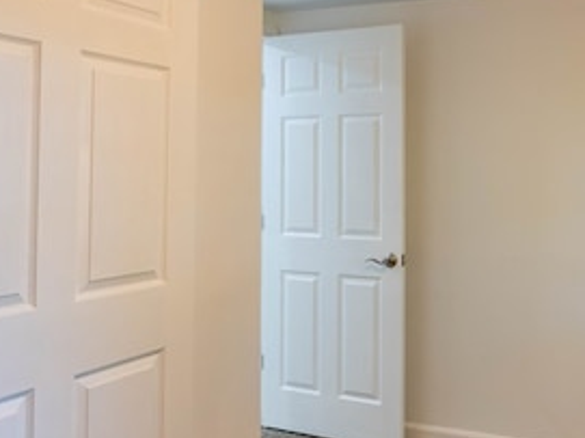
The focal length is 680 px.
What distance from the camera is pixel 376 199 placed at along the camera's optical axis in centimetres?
330

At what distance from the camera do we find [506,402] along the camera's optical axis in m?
3.18

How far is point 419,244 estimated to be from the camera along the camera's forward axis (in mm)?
3388

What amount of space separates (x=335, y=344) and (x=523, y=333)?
925 millimetres

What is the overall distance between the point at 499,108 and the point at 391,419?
5.15 ft

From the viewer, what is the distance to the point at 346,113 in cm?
335

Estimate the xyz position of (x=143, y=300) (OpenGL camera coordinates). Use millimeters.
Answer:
(-386, -218, -2062)

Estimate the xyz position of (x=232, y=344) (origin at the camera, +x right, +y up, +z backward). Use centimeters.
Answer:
(-18, -42, -248)

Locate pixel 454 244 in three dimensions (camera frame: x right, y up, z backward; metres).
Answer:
(0.80, -0.13, -3.29)

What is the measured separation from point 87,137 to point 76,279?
14.1 inches

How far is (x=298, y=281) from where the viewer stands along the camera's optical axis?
359 cm

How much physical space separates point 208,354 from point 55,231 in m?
0.76

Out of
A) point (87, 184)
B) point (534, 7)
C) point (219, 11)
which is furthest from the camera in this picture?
point (534, 7)

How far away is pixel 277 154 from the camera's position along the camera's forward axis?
11.8 ft

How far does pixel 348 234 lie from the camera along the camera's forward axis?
3.40 m

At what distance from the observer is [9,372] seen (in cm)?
177

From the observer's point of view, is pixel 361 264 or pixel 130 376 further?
pixel 361 264

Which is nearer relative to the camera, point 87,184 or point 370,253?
point 87,184

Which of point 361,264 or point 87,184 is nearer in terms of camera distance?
point 87,184

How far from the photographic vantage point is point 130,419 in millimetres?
2059

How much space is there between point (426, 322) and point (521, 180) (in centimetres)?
86

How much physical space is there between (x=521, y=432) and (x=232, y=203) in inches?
70.7

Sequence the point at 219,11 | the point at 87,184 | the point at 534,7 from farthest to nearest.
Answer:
the point at 534,7 → the point at 219,11 → the point at 87,184
